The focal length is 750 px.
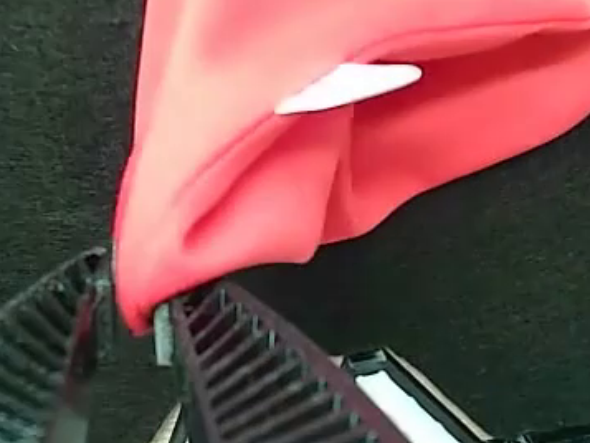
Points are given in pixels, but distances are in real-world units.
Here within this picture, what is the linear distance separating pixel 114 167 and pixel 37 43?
0.134 ft

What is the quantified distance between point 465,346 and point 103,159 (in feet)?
0.42

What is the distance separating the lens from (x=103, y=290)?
0.12 metres

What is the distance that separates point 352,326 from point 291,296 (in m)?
0.02

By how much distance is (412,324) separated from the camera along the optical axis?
245 millimetres

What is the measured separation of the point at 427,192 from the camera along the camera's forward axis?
22.6 centimetres

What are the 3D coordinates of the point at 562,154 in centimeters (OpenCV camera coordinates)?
(7.6, -2.0, 22.5)

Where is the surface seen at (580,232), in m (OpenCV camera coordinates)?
(0.084, 0.003, 0.236)

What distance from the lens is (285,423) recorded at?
9.5 centimetres

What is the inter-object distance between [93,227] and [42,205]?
0.053 ft

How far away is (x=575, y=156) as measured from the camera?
0.23m

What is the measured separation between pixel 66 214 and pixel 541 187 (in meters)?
0.14

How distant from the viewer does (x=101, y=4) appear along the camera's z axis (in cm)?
19.2

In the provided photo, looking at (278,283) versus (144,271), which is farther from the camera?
(278,283)

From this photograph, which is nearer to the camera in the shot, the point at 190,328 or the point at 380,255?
the point at 190,328

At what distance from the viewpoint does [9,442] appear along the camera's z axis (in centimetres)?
8.5

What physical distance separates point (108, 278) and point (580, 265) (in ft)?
0.53

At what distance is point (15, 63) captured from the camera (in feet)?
0.64

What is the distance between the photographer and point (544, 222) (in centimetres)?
23.4

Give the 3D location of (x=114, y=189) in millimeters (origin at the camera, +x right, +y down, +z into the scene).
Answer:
(-52, -9, 213)
